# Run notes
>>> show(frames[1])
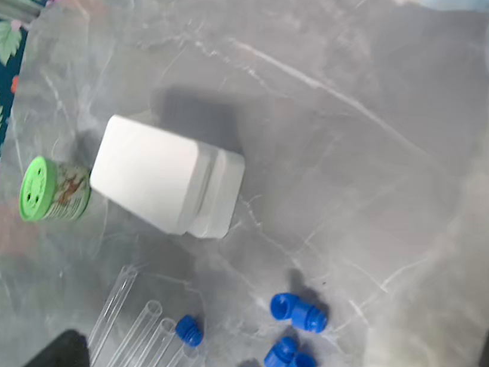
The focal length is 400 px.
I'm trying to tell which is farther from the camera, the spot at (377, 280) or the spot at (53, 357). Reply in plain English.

Of the spot at (377, 280) and the spot at (53, 357), the one sitting further away is the spot at (377, 280).

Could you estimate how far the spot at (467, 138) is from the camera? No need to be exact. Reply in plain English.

The picture puts the spot at (467, 138) at a depth of 219 mm.

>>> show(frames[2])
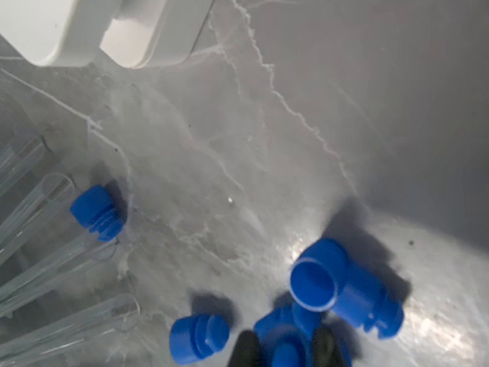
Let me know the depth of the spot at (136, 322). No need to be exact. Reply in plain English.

In this image, the depth of the spot at (136, 322) is roughly 198 mm.

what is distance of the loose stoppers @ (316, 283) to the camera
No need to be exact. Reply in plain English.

Measured from the camera, the loose stoppers @ (316, 283) are 122 mm away.

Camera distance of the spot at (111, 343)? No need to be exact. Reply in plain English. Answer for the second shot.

From where the picture was taken, the spot at (111, 343) is about 210 mm away.

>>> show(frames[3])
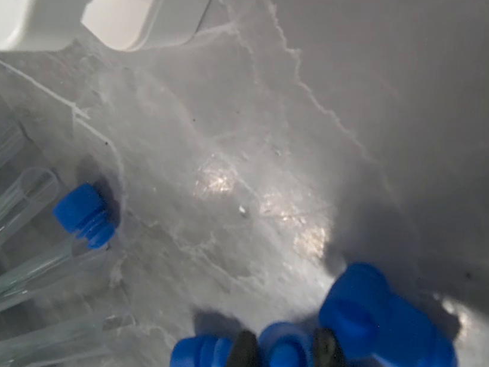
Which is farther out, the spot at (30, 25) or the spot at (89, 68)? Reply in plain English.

Between the spot at (30, 25) and the spot at (89, 68), the one lying at greater depth is the spot at (89, 68).

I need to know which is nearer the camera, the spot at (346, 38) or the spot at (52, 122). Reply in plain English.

For the spot at (346, 38) versus the spot at (52, 122), closer to the camera is the spot at (346, 38).

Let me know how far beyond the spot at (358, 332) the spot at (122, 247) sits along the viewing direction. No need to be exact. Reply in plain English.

Compared with the spot at (358, 332), the spot at (122, 247) is farther from the lens by 68 mm.

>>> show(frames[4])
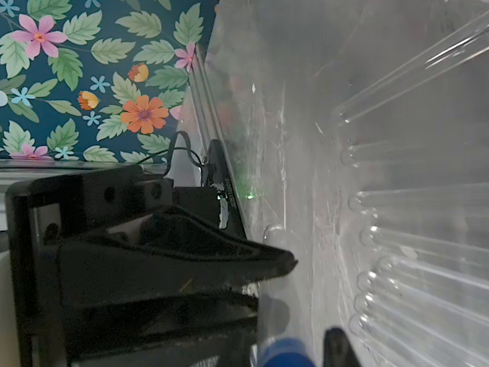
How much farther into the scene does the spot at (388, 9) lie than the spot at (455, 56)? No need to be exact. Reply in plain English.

In this image, the spot at (388, 9) is behind the spot at (455, 56) by roughly 44 mm.

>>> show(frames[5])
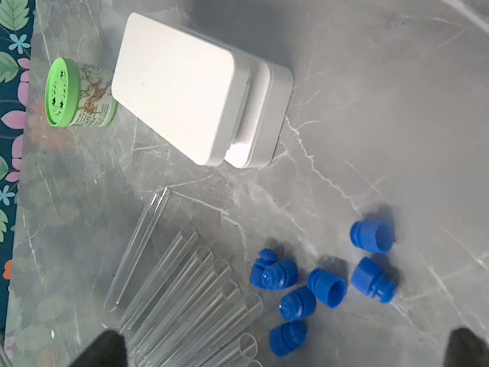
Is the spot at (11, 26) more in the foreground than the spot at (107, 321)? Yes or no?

no

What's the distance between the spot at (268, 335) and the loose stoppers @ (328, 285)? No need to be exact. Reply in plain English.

The segment joining the spot at (268, 335) and the loose stoppers @ (328, 285) has a length of 58 mm.

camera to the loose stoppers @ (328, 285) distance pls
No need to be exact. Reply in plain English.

The z-distance from the camera to the loose stoppers @ (328, 285) is 223 mm.

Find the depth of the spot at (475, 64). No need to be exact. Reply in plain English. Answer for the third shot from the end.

The spot at (475, 64) sits 84 mm from the camera.

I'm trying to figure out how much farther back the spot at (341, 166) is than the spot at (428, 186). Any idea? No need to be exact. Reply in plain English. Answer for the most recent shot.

The extra depth of the spot at (341, 166) over the spot at (428, 186) is 37 mm.

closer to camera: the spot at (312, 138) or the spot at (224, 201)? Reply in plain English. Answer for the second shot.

In the comparison between the spot at (312, 138) and the spot at (224, 201), the closer to the camera is the spot at (312, 138).

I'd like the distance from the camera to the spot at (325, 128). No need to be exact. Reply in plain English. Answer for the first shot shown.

The picture puts the spot at (325, 128) at a depth of 286 mm.

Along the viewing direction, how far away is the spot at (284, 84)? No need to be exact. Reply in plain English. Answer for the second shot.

The spot at (284, 84) appears at a camera distance of 130 mm.

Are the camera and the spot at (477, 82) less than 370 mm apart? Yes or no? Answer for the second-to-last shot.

yes

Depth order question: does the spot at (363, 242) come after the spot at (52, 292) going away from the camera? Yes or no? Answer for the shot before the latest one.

yes

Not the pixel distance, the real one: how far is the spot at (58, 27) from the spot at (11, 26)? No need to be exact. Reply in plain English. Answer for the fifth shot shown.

The spot at (11, 26) lies at a distance from the spot at (58, 27) of about 174 mm.

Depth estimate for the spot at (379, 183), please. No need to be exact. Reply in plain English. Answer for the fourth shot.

From where the picture was taken, the spot at (379, 183) is about 256 mm away.

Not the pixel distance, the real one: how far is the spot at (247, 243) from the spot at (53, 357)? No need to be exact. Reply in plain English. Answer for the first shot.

The distance separating the spot at (247, 243) and the spot at (53, 357) is roughly 227 mm.

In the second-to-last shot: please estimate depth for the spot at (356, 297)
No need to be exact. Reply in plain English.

The depth at the spot at (356, 297) is 280 mm.

